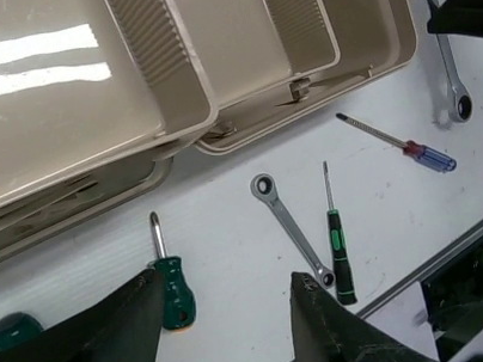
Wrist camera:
In standard image pixel coordinates, would the check x(the small silver wrench at (263, 185)) < x(the black precision screwdriver at (344, 287)) pass?
Yes.
Judging by the camera image, is 'the gripper is not to the left of the black precision screwdriver at (344, 287)' false or true?
False.
